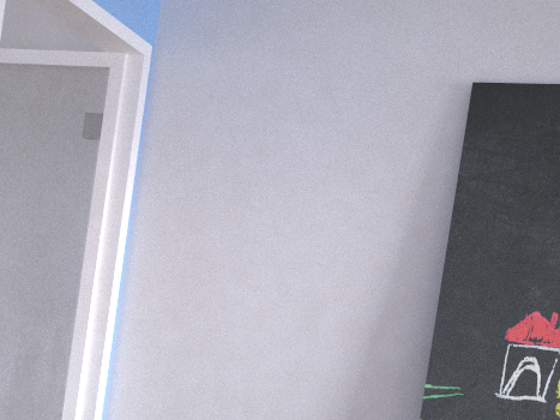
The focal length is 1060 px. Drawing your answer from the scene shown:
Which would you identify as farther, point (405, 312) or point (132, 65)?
point (132, 65)

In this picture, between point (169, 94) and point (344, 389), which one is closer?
point (344, 389)

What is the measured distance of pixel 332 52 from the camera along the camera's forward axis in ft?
13.5

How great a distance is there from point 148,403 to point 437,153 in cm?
145

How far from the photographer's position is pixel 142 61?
4.27m

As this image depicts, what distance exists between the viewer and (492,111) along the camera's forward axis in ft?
12.5

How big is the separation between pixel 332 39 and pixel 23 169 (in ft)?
4.36

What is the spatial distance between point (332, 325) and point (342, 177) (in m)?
0.55

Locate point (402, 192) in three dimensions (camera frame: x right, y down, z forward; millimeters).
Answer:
(439, -58, 3909)

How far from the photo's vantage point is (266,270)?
4024 millimetres

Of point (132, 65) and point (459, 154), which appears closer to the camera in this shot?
point (459, 154)

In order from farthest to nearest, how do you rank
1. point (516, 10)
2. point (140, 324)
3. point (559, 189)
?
point (140, 324), point (516, 10), point (559, 189)

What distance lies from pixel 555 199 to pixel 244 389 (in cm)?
130

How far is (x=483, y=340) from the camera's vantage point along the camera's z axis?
3.59 meters

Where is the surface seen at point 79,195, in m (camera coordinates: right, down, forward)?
(-0.79, -0.06, 4.22)

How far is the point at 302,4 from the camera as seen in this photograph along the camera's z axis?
418cm

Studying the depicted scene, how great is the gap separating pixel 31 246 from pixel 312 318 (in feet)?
3.90

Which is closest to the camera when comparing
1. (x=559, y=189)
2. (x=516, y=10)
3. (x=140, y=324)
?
(x=559, y=189)

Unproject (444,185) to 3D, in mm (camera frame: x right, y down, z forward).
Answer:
(581, -82, 3862)

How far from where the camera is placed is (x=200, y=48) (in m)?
4.30

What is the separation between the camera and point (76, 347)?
410 cm

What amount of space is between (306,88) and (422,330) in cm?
102

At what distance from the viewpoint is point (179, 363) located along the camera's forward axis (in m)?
4.07
